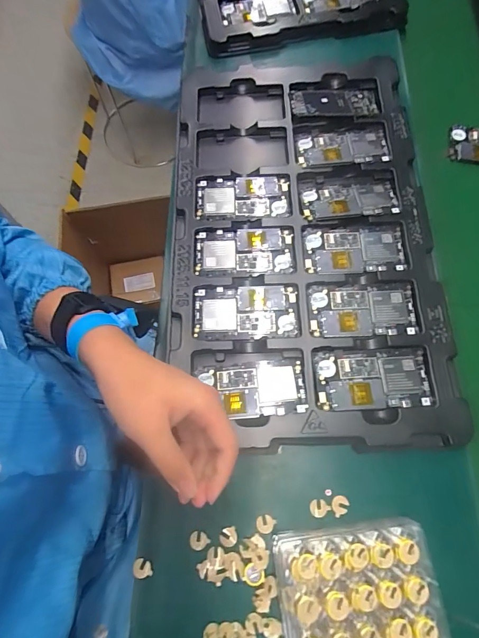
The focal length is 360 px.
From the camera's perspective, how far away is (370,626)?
32.2 cm

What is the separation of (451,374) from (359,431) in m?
0.13

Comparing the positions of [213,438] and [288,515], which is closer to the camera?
[213,438]

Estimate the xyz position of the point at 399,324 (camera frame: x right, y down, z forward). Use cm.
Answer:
(19.0, 0.6, 42.8)

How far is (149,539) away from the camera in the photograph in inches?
19.41

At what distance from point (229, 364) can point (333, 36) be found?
1.864 feet

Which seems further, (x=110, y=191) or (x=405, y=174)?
(x=110, y=191)

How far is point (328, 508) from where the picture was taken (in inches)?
14.97

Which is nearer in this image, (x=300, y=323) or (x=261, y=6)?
(x=300, y=323)

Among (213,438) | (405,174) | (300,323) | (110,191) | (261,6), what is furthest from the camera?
(110,191)

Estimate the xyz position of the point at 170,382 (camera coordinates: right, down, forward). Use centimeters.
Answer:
(-5.8, 5.4, 30.3)

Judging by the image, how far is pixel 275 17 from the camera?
0.60m

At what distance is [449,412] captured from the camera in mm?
385

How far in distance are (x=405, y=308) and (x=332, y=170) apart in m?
0.22

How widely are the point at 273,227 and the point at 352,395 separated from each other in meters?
0.24

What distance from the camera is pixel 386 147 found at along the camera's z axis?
0.49 metres

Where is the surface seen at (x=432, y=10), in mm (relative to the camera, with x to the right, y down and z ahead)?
(334, -532, 621)

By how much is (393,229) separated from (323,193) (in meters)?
0.10

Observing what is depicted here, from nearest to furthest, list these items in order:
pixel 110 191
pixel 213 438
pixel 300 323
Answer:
pixel 213 438 < pixel 300 323 < pixel 110 191

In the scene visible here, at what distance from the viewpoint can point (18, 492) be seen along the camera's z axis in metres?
0.27

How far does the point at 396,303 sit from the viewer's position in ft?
1.43

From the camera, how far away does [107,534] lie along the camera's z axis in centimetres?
45.2
